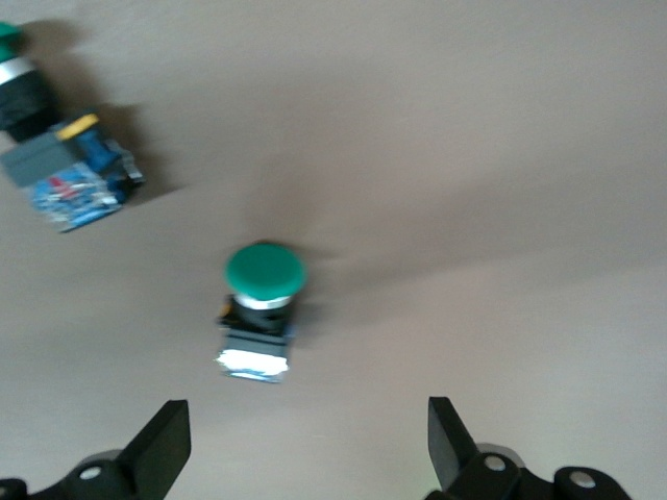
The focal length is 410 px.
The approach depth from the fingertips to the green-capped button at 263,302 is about 36 millimetres.
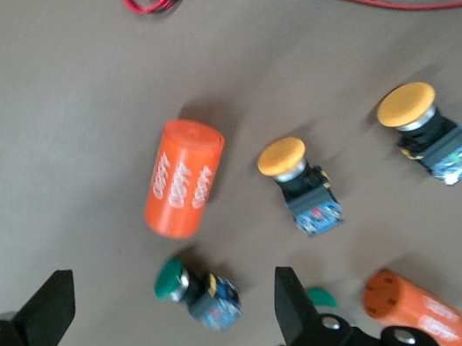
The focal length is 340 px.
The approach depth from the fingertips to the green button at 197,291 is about 142 millimetres.
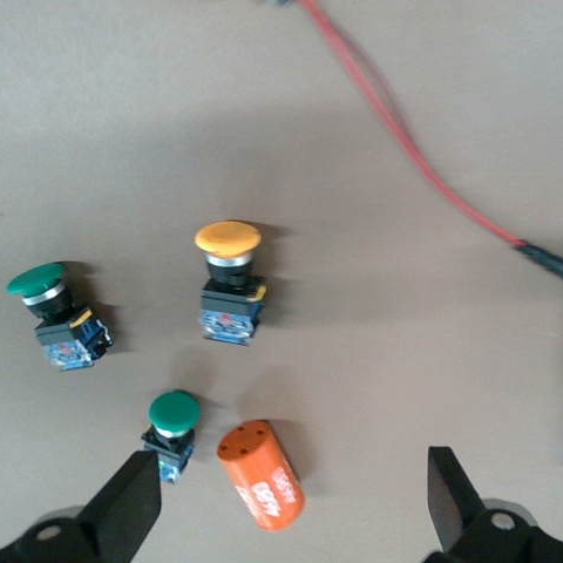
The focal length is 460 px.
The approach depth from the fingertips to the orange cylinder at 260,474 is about 181 millimetres.
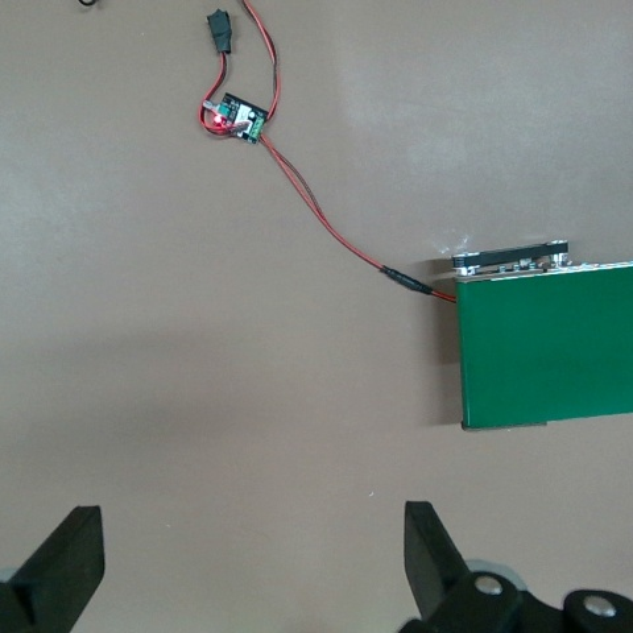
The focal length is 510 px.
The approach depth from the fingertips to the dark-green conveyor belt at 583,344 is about 332 millimetres.
